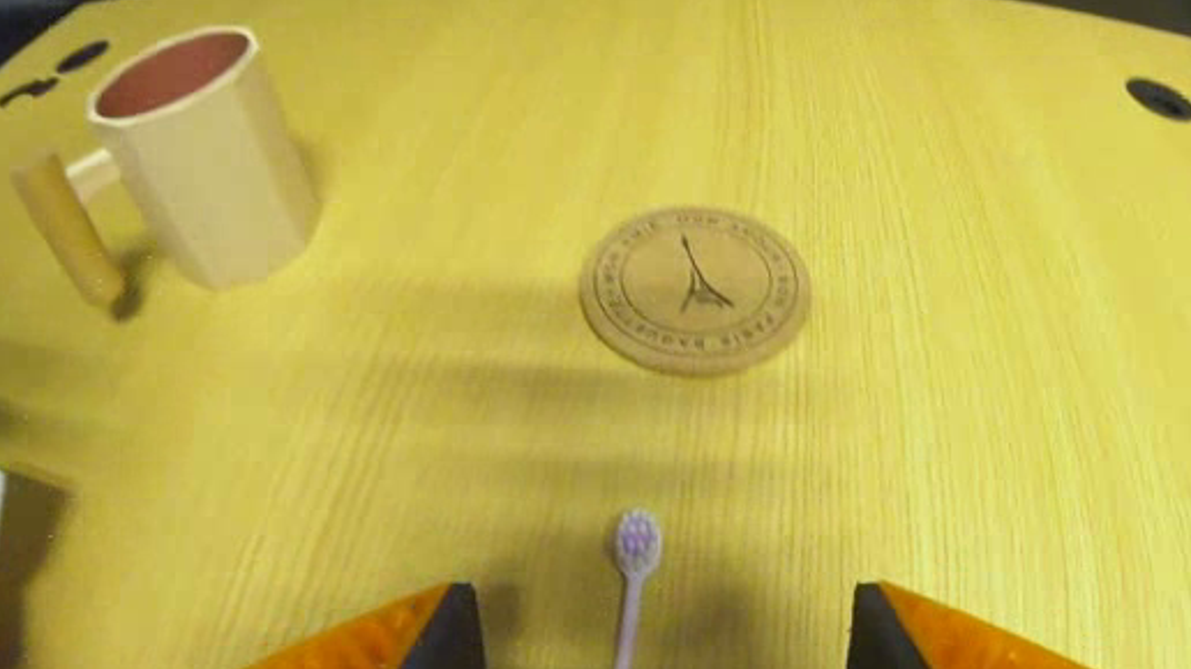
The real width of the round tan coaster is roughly 8.9 centimetres.
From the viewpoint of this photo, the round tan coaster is 28.6 centimetres away.
